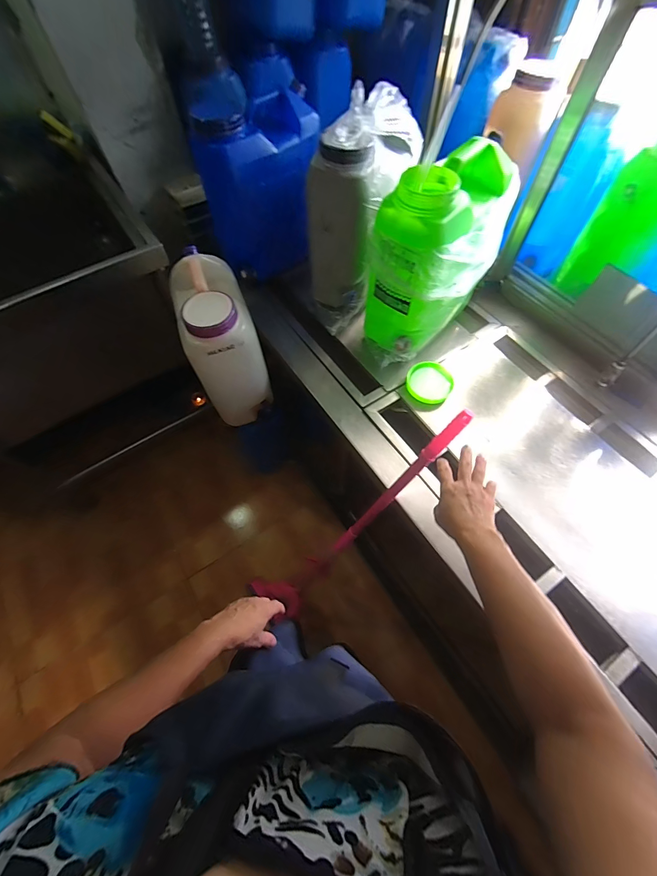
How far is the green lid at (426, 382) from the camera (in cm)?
93.0
